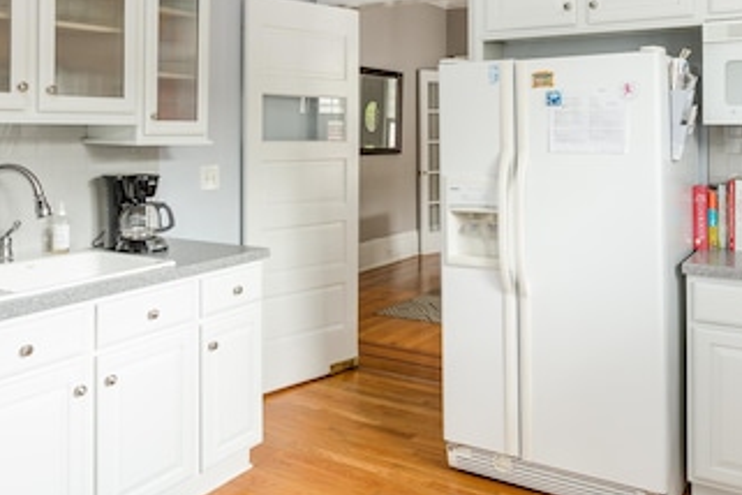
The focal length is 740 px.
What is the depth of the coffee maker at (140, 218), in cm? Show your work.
Edges: (140, 173), (140, 254)
Actual size ≈ 33.5 cm
Size in the image = 254 - 173 = 81 px
Depth = focal length * actual size / size in the image = 740 * 33.5 / 81 = 306.0 cm
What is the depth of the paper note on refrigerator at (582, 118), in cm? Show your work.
Edges: (547, 122), (628, 122)
Actual size ≈ 29.6 cm
Size in the image = 628 - 547 = 81 px
Depth = focal length * actual size / size in the image = 740 * 29.6 / 81 = 270.4 cm
